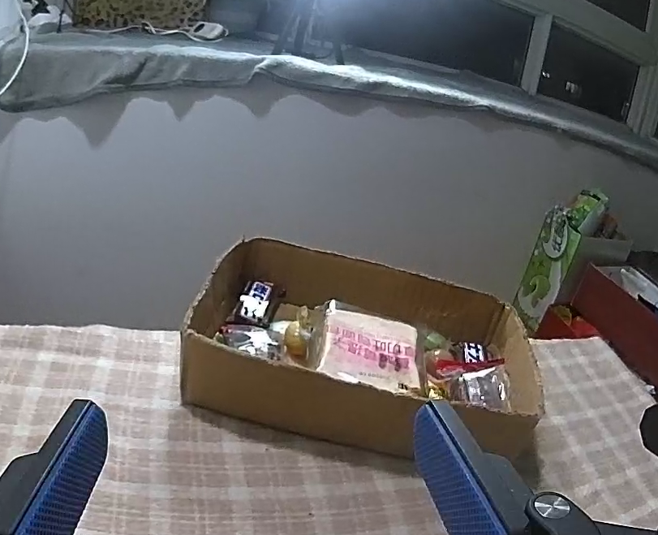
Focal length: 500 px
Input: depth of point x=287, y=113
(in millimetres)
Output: Approx. 758 millimetres.
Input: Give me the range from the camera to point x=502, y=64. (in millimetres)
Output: Approx. 1642 millimetres.
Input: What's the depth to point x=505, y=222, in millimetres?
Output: Approx. 982 millimetres.
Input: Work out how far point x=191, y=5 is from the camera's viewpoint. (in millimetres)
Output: Approx. 1194 millimetres.
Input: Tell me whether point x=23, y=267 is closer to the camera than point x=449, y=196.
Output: Yes.
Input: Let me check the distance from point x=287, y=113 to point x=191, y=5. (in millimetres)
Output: Approx. 710 millimetres.
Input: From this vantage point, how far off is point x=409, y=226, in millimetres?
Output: Approx. 919 millimetres.
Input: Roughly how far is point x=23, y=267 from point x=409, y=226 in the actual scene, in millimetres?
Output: Approx. 696 millimetres.
